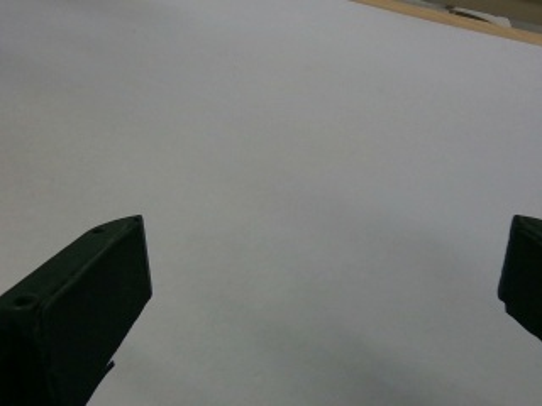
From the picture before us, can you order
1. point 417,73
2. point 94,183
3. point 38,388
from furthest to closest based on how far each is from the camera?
point 417,73 > point 94,183 > point 38,388

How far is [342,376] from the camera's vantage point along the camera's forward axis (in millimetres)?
122

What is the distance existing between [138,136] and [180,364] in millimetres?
132

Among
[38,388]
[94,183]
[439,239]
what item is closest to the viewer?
[38,388]

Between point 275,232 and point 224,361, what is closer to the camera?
point 224,361

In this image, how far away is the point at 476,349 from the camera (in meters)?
0.128

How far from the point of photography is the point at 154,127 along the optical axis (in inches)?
8.50

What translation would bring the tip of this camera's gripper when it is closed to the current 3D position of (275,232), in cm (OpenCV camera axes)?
(-1.3, 0.7, 5.2)

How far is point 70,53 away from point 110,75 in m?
0.048

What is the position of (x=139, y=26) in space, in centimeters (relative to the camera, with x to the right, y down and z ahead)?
(-10.8, -14.7, 31.0)

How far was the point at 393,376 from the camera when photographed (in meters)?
0.122

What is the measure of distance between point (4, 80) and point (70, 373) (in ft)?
0.840

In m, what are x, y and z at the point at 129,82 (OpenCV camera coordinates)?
(-0.094, -0.081, 0.250)

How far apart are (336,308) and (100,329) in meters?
0.090

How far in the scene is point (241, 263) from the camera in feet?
0.503

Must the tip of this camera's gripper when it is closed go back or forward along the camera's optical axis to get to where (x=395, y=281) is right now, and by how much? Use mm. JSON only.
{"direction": "forward", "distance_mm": 35}

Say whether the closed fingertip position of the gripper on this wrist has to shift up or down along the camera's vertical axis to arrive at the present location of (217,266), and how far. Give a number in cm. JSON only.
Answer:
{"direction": "down", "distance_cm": 2.0}

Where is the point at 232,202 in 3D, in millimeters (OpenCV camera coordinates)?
(-18, 0, 176)

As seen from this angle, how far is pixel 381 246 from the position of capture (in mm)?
159

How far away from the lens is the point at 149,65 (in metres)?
0.266

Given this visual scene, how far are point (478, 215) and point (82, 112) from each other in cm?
22.7

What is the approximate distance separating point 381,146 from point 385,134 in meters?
0.012

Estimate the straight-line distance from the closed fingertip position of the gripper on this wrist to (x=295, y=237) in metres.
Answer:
0.051

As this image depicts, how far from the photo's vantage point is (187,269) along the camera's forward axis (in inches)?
5.94

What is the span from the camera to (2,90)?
0.240 metres

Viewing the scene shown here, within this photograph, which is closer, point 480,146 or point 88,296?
point 88,296

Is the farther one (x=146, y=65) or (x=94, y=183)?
(x=146, y=65)
